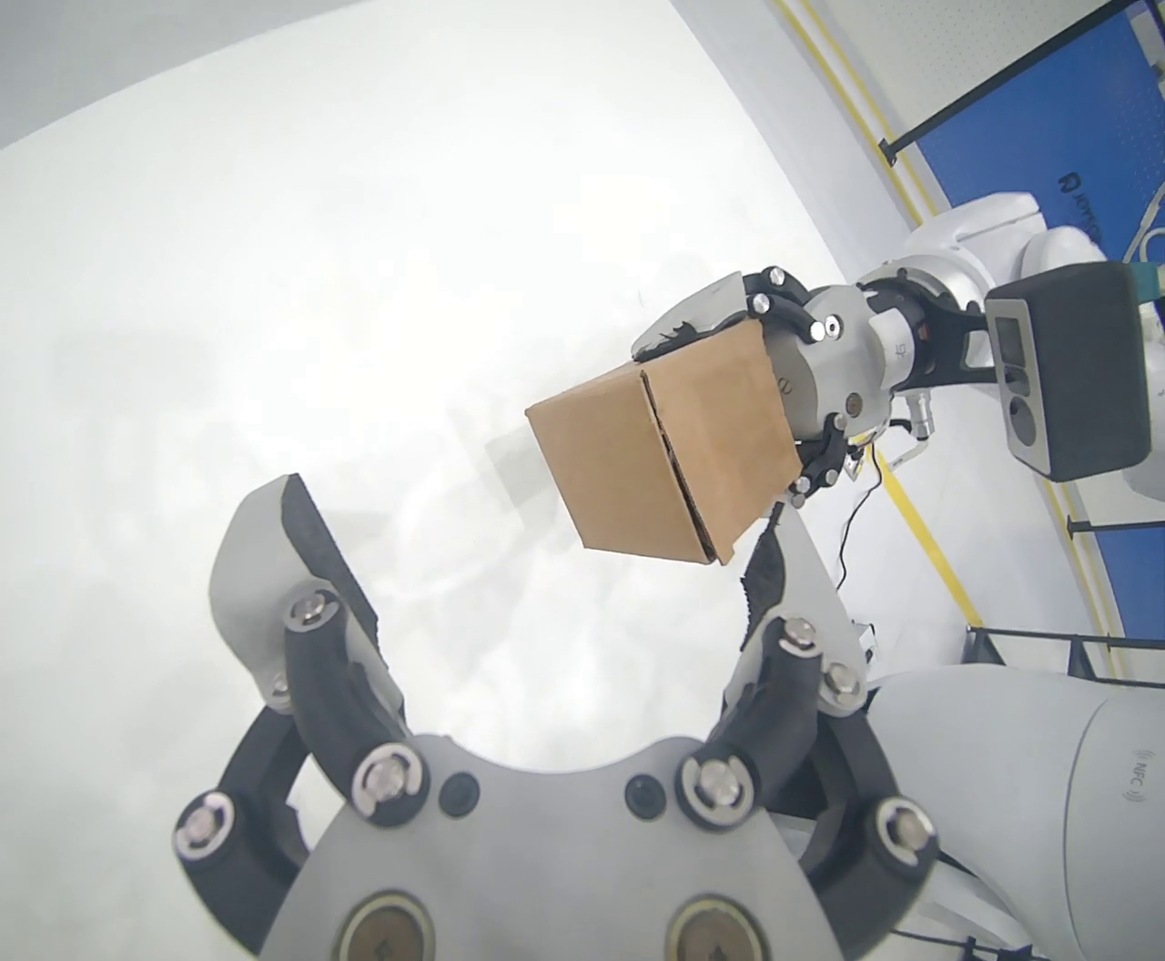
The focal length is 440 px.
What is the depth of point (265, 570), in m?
0.074
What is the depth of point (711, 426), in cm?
16.6
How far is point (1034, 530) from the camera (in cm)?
241.2
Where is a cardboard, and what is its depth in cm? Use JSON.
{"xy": [665, 455], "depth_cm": 15.4}
